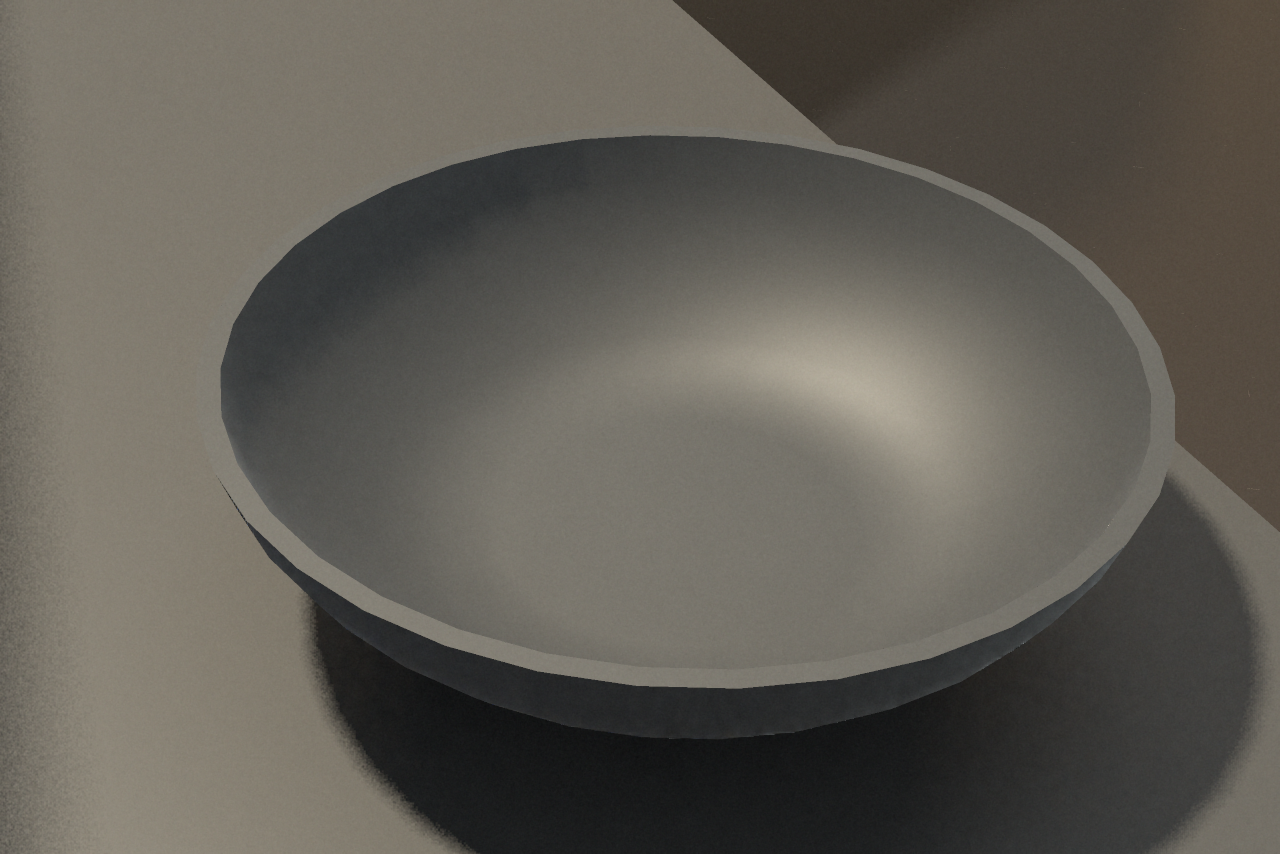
Q: Work out how far the bowl at 684,426 is from the camera's viewpoint.
(A) 21 centimeters
(B) 32 centimeters
(C) 14 centimeters
(D) 9 centimeters
A: (B) 32 centimeters
Q: Work out how far the surface at 554,560 is from the camera's viewpoint.
(A) 30 centimeters
(B) 19 centimeters
A: (A) 30 centimeters
Q: Work out how far the surface at 697,756 is from the camera's viewpoint.
(A) 99 centimeters
(B) 188 centimeters
(C) 27 centimeters
(D) 52 centimeters
A: (C) 27 centimeters
Q: Work out how far the surface at 921,792 is from the camera's viewpoint.
(A) 27 centimeters
(B) 49 centimeters
(C) 15 centimeters
A: (A) 27 centimeters
Q: Work out how far the surface at 1206,534 is from the camera's viewpoint.
(A) 66 centimeters
(B) 15 centimeters
(C) 31 centimeters
A: (C) 31 centimeters
Q: Work out how far the surface at 995,203 is from the camera's viewpoint.
(A) 32 centimeters
(B) 90 centimeters
(C) 19 centimeters
(D) 54 centimeters
A: (A) 32 centimeters
